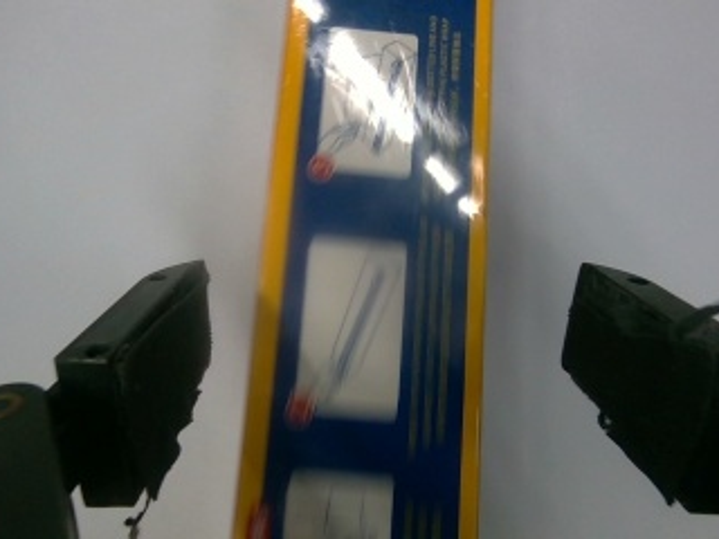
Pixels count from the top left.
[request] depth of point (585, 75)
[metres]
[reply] 0.182 meters.
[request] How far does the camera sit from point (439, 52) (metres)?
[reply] 0.120 meters.
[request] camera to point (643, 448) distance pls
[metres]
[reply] 0.078 meters.
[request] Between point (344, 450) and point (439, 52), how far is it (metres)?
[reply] 0.096 meters.
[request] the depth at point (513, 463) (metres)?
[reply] 0.160 meters.
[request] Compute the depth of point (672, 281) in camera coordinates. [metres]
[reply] 0.174 meters.
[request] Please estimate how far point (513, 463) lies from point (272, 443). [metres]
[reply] 0.092 meters.
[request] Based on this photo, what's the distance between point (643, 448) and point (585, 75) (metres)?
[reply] 0.150 meters.
